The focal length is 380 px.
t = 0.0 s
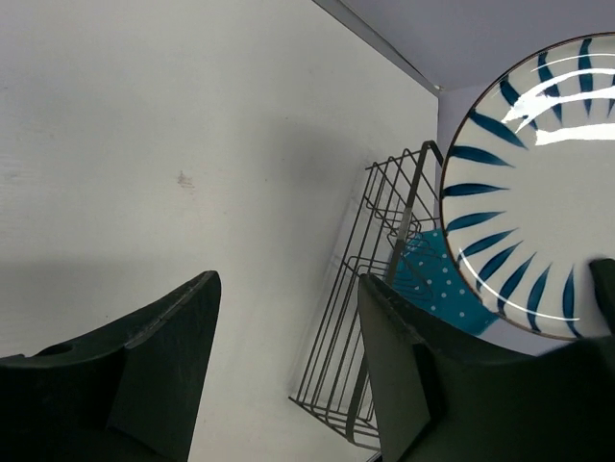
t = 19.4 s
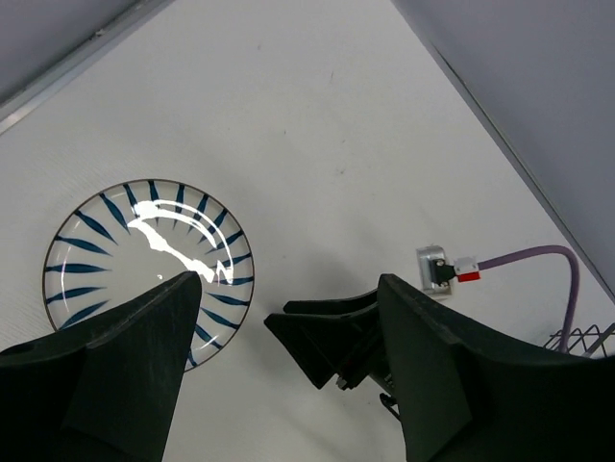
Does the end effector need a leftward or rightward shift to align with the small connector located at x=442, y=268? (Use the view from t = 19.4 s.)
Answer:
Right
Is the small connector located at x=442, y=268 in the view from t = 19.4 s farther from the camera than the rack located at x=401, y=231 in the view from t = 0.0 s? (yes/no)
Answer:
No
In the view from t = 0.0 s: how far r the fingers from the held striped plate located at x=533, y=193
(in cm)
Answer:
19.1cm
